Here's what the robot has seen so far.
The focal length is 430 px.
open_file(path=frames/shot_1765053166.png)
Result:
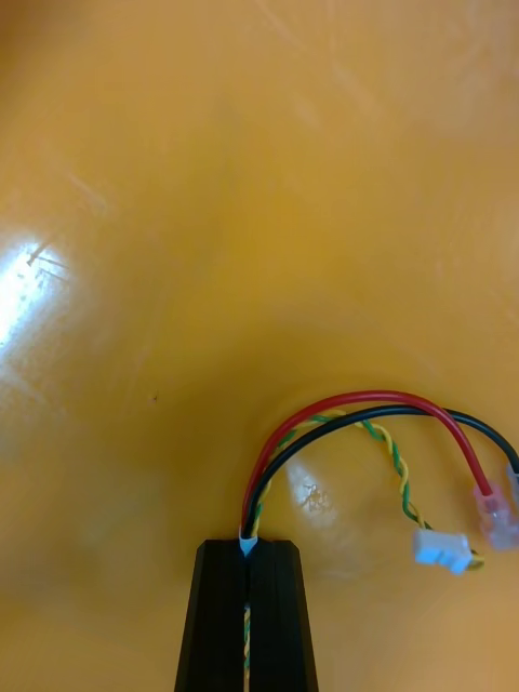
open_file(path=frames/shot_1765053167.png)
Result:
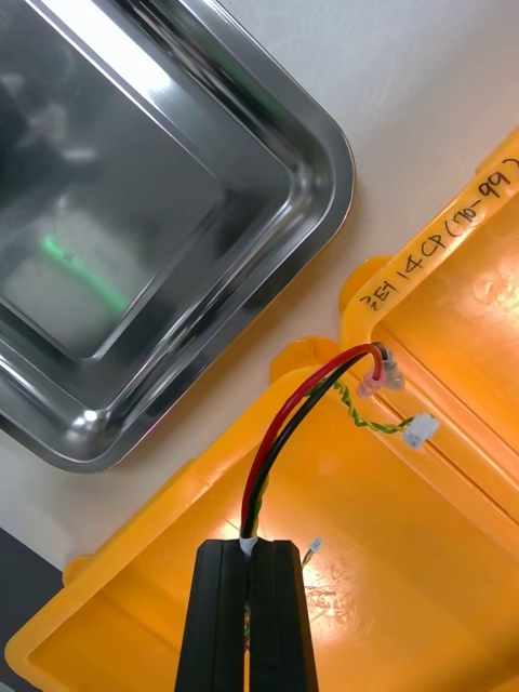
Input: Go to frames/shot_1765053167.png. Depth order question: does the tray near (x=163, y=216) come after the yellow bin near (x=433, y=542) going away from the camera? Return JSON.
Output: {"result": false}
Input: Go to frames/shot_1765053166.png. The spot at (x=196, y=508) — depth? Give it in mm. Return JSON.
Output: {"result_mm": 95}
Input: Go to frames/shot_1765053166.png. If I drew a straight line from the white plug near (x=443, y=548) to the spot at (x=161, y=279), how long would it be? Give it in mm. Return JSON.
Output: {"result_mm": 67}
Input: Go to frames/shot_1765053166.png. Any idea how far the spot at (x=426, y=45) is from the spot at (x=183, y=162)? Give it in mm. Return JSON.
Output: {"result_mm": 38}
